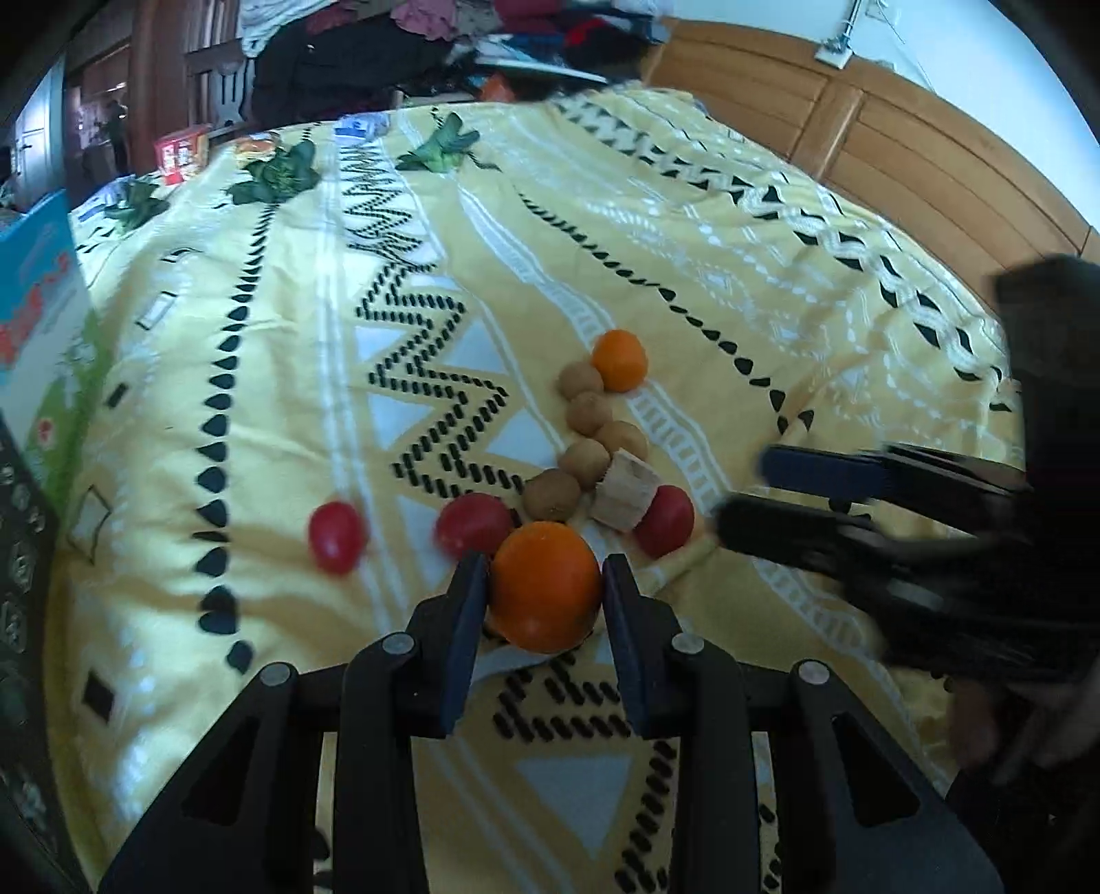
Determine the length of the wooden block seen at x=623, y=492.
3.3 centimeters.
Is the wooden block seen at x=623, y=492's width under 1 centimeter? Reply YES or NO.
NO.
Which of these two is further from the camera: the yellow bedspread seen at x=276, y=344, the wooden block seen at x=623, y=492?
The yellow bedspread.
